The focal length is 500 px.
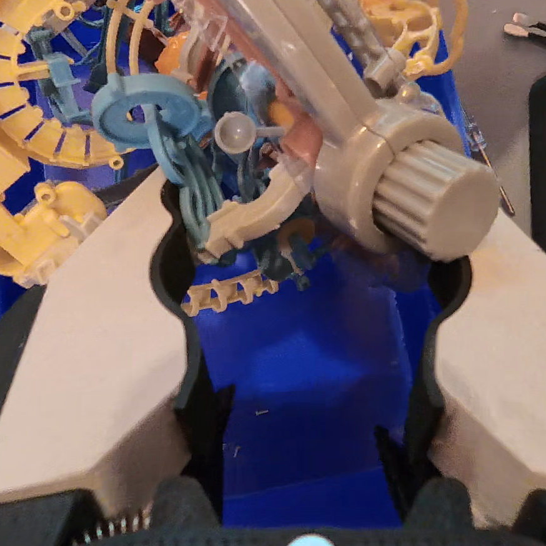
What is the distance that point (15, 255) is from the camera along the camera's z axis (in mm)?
136

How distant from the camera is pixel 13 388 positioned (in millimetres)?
78

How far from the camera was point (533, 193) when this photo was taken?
0.28 meters

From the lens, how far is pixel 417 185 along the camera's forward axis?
8.0 cm

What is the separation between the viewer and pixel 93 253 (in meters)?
0.10

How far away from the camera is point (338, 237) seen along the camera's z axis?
11.8 centimetres

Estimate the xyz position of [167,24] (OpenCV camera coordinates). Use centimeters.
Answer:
(-2.4, -6.1, 11.7)

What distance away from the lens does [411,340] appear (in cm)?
27.4

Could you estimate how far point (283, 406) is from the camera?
0.912 feet

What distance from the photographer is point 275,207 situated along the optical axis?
106mm
